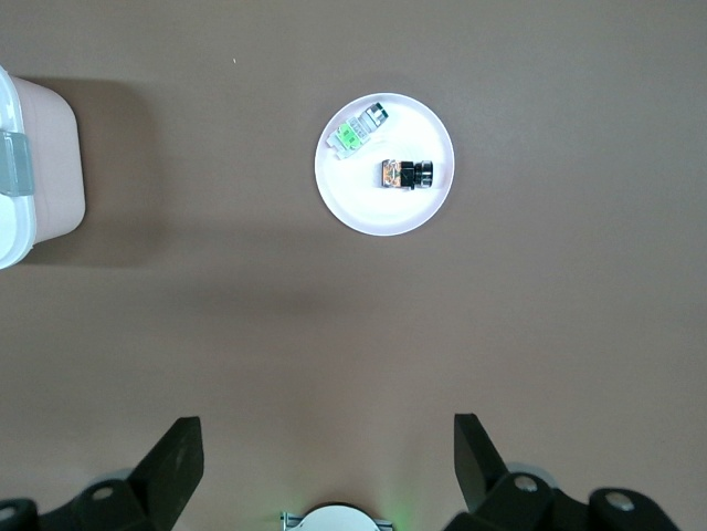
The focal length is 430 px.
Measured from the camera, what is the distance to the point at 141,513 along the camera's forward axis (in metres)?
0.091

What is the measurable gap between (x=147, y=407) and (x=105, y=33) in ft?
1.783

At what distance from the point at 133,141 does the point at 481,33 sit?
48.5 cm

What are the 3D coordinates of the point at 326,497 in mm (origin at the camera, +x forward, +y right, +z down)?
(700, -49, 379)

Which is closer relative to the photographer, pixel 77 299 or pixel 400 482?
pixel 77 299

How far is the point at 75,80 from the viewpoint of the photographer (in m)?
0.571

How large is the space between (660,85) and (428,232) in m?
0.349

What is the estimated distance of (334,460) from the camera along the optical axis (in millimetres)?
684

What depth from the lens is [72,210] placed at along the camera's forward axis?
56.4 cm

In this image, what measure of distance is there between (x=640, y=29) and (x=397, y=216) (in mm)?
382

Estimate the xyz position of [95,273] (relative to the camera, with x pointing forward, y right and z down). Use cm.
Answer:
(63.1, -38.7, 1.0)

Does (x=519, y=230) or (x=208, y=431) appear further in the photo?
(x=208, y=431)

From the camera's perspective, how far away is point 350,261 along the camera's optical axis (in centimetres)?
61.2

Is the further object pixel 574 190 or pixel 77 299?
pixel 77 299

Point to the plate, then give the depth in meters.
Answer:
(376,211), 0.594 meters

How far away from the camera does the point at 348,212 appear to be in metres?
0.591

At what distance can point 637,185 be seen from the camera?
0.573 m

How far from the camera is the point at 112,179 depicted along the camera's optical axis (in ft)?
1.964
